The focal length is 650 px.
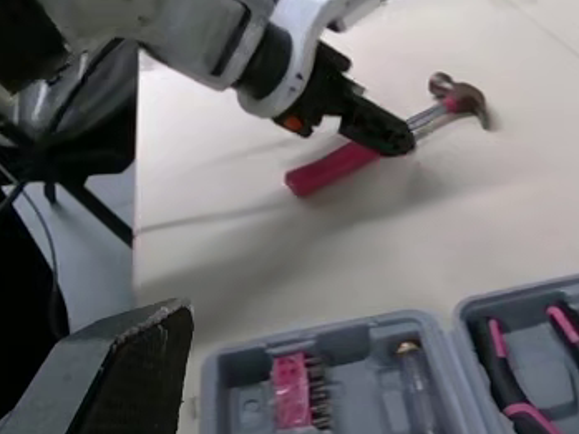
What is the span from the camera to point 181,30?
1.230ft

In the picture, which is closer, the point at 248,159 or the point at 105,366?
the point at 105,366

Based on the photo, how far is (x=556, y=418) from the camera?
274mm

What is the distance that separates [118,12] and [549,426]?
29.5cm

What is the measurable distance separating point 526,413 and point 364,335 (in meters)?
0.091

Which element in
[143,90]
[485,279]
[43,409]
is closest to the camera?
[43,409]

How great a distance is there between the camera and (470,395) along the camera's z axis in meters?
0.284

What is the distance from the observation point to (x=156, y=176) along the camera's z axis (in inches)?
20.21

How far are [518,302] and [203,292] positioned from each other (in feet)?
0.611

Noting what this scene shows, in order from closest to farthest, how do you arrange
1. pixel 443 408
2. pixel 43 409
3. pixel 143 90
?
pixel 43 409 < pixel 443 408 < pixel 143 90

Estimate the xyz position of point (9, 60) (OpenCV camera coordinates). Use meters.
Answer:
(-0.138, -0.077, 0.340)

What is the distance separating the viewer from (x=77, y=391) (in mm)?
68

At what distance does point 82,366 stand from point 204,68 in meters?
0.339

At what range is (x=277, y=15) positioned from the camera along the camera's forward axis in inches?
16.43

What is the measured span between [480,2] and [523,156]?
0.314 meters

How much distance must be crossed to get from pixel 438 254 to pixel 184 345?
0.995 ft

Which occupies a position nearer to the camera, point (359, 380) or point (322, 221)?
point (359, 380)

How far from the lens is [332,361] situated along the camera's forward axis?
0.324 meters

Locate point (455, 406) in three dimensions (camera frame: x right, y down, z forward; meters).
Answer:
(0.074, 0.085, 0.279)

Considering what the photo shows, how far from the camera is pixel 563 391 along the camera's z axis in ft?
0.923

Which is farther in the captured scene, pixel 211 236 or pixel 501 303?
pixel 211 236

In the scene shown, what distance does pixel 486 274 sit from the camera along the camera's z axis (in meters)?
0.364

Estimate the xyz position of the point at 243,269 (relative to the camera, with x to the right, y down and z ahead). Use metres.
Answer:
(-0.029, 0.033, 0.408)
